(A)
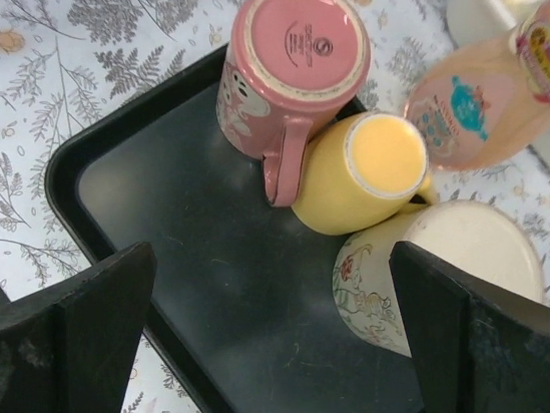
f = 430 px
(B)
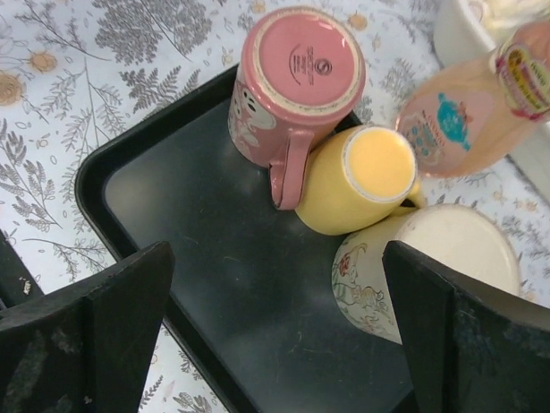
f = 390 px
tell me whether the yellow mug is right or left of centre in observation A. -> right
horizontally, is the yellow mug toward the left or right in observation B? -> right
